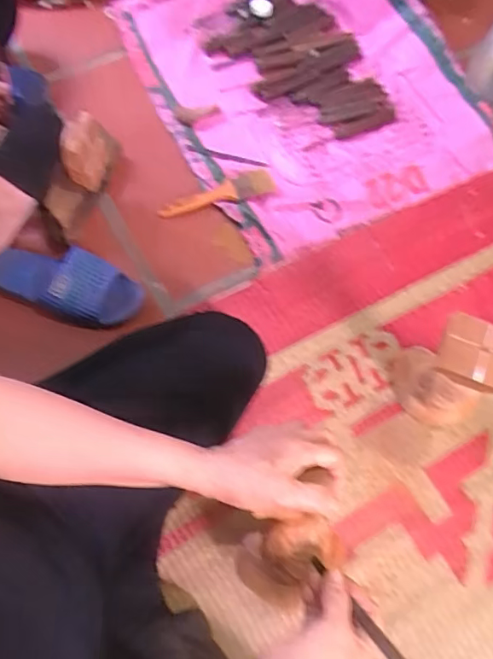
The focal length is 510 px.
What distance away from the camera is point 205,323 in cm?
59.7

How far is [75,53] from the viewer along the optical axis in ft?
3.151

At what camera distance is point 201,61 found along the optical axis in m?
0.955

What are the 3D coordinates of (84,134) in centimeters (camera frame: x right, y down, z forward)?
(-21.2, -24.7, 71.3)

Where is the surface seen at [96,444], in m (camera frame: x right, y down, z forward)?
(-0.120, 0.094, 0.402)

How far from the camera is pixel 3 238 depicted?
77.8 centimetres

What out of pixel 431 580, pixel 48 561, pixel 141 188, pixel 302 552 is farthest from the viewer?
pixel 141 188

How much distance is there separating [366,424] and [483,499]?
17.1cm

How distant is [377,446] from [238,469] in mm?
293

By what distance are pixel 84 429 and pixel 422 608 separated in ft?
1.454

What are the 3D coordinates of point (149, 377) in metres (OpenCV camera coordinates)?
(-0.106, 0.055, 0.558)

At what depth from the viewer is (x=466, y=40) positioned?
105.7cm

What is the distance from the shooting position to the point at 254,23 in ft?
3.207

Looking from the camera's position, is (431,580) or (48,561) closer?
(48,561)

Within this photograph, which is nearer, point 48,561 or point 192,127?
point 48,561

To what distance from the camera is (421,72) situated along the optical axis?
90.7 cm

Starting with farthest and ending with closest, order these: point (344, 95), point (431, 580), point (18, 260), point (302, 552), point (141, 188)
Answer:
point (344, 95), point (141, 188), point (18, 260), point (431, 580), point (302, 552)

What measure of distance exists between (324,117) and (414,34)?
0.674 feet

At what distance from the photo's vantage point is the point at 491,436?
0.649 m

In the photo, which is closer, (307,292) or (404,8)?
(307,292)

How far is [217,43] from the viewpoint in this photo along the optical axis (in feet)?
3.188

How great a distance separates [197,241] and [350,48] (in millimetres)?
462

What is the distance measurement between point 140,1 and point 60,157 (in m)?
0.419
